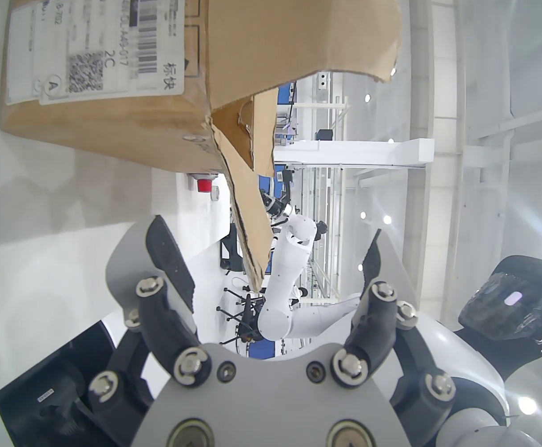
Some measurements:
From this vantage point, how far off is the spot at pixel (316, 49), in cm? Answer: About 8.5 cm.
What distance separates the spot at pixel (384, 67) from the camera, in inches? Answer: 3.5 in from the camera.
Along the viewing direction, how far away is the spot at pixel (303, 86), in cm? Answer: The depth is 591.2 cm.
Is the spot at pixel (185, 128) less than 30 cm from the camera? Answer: yep
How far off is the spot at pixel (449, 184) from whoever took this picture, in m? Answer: It's 4.595 m away.
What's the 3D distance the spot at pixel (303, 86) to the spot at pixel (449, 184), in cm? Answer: ~455.2 cm
